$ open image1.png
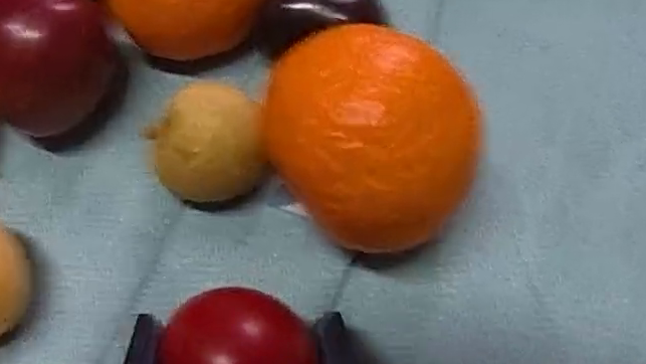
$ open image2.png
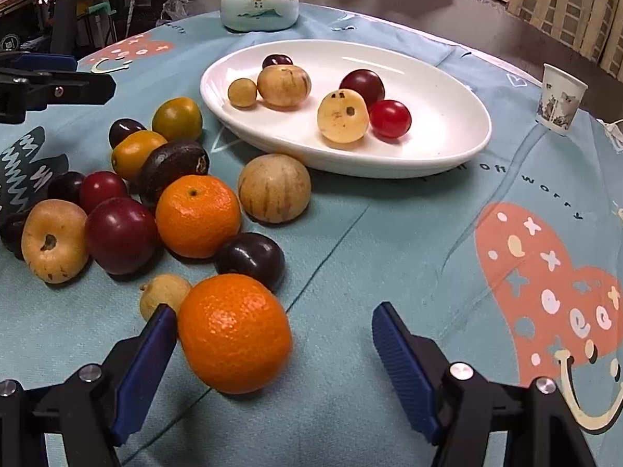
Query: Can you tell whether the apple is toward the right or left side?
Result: Left
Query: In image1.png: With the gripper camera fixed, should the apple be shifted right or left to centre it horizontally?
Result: Right
